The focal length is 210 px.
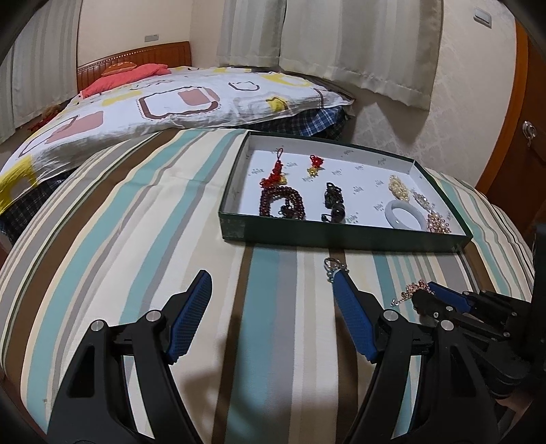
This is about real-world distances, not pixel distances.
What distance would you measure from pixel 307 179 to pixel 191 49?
2706 mm

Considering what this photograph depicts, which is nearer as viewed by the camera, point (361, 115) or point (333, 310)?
point (333, 310)

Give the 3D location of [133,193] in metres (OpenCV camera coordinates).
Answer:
(-0.190, -0.037, 0.239)

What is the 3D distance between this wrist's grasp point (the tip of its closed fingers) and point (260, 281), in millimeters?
48

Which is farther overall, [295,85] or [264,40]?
[264,40]

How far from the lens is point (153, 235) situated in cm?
19.4

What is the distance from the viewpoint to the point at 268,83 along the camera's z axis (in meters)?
0.759

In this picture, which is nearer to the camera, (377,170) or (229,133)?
(377,170)

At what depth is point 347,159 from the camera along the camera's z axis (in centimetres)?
35.6

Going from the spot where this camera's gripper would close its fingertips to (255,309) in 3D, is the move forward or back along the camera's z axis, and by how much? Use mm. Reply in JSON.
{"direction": "forward", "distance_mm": 24}

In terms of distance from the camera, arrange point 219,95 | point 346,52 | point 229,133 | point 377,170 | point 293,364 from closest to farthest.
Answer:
point 293,364 < point 377,170 < point 229,133 < point 219,95 < point 346,52

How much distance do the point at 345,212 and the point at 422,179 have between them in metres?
0.217

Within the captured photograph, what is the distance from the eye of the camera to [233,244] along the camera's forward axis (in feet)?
0.656

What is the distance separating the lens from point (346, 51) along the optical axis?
26.30 inches

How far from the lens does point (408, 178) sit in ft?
1.157

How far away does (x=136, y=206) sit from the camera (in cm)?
22.1

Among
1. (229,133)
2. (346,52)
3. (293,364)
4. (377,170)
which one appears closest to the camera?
(293,364)

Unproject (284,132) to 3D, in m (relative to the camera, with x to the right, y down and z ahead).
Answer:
(0.046, -0.355, 0.798)

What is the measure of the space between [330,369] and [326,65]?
43.09 inches

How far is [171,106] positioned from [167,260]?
54.3 cm

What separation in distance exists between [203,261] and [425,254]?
10.10 inches

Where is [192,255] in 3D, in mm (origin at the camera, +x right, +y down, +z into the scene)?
(-74, 33, 184)

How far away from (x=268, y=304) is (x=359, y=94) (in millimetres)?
1055

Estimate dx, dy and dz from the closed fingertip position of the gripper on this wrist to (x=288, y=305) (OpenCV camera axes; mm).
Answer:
(13, 33, 29)

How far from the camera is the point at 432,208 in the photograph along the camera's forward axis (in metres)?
0.286

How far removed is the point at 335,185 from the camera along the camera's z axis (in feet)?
0.965

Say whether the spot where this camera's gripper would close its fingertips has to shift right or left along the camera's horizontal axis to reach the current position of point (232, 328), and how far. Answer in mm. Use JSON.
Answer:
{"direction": "left", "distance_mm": 30}
